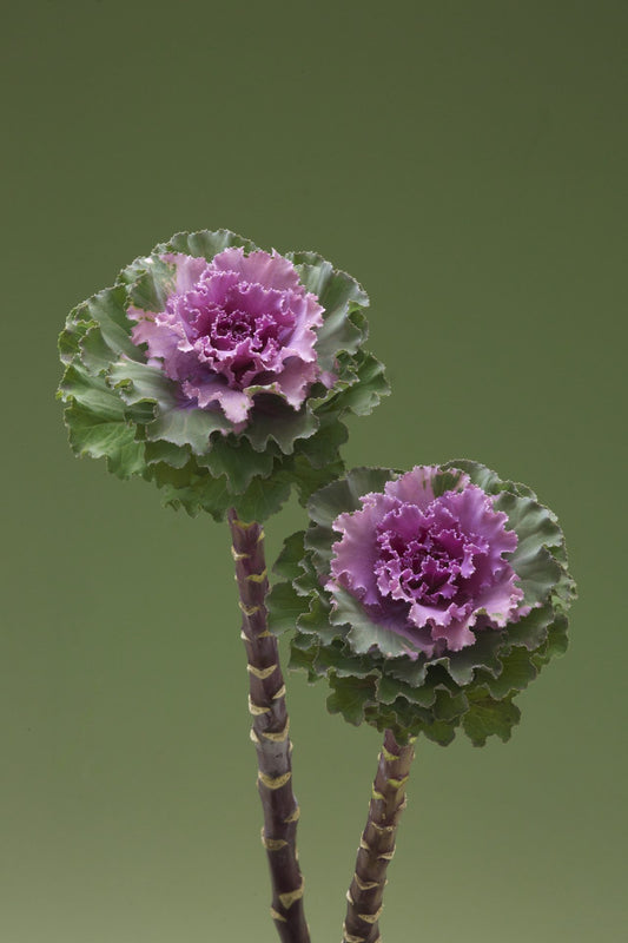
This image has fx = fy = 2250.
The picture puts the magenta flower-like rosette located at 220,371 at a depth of 87.4 centimetres.
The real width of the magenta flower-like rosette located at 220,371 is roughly 12.3 centimetres.
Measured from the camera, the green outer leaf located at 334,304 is 91.0 centimetres away.
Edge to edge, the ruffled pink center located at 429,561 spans 8.0 centimetres.
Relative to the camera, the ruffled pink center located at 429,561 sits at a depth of 87.0 centimetres.
